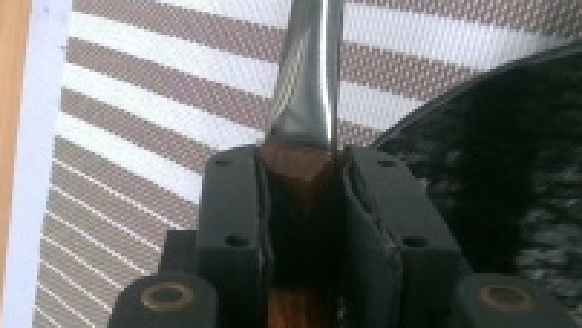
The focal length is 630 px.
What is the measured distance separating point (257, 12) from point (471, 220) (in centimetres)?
9.8

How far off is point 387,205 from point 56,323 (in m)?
0.248

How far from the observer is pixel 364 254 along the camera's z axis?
0.086 metres

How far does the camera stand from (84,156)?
0.267 metres

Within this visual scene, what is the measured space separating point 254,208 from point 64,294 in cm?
22.9

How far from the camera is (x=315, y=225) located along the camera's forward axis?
9.6 centimetres

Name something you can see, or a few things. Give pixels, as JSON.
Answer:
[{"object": "fork", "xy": [312, 35]}]

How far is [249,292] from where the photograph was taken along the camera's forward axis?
0.075m

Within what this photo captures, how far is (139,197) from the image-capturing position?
24.6 centimetres

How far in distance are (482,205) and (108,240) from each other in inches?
6.61

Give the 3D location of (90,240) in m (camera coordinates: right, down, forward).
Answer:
(-0.089, 0.034, 0.268)

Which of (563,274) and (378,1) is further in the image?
(378,1)

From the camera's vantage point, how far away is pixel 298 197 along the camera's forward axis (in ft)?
0.316

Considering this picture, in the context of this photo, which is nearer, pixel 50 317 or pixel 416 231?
pixel 416 231

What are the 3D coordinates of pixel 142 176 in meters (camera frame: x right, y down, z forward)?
(-0.059, 0.005, 0.244)

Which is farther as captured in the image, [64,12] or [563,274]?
[64,12]

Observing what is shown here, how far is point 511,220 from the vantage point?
0.478 feet

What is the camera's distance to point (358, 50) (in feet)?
0.598
